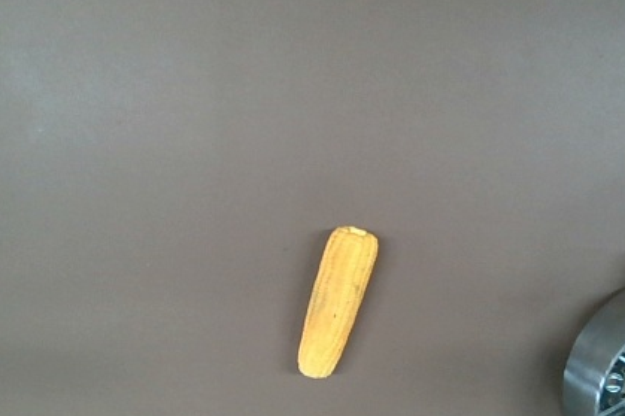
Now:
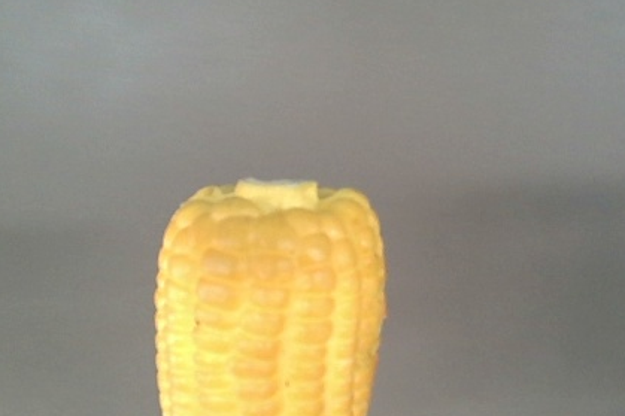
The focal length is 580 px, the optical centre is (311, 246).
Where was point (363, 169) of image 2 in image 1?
[219, 212]
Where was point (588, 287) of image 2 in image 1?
[394, 315]
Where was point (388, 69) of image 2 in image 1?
[240, 138]
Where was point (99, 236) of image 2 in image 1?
[12, 252]
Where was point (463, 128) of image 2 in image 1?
[295, 186]
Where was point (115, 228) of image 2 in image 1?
[25, 247]
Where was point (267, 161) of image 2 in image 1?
[146, 202]
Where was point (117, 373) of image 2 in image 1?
[17, 366]
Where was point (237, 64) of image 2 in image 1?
[127, 128]
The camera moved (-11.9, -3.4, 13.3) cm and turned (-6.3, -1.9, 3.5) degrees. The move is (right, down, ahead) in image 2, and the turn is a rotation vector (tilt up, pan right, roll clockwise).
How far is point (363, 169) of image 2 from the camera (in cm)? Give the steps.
In image 1: (219, 212)
Lens distortion: small
Without the rotation = (219, 212) rotated by (6.3, 1.9, -3.5) degrees = (234, 153)
Disparity in x = 234 − 363 = -129 px
Pixels from centre = 234 − 311 = -77 px
Depth = (focal length × move right − pixels from centre × move ahead) / disparity = (580 × (-11.9) − (-77) × 13.3) / (-129) = (-6902 − (-1024.1)) / (-129) = -5877.9 / (-129) = 45.6 cm
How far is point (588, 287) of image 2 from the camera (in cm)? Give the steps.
In image 1: (394, 315)
Lens distortion: small
Without the rotation = (394, 315) rotated by (6.3, 1.9, -3.5) degrees = (415, 245)
Disparity in x = 415 − 588 = -173 px
Pixels from centre = 415 − 311 = 104 px
Depth = (focal length × move right − pixels from centre × move ahead) / disparity = (580 × (-11.9) − 104 × 13.3) / (-173) = (-6902 − 1383.2) / (-173) = -8285.2 / (-173) = 47.9 cm
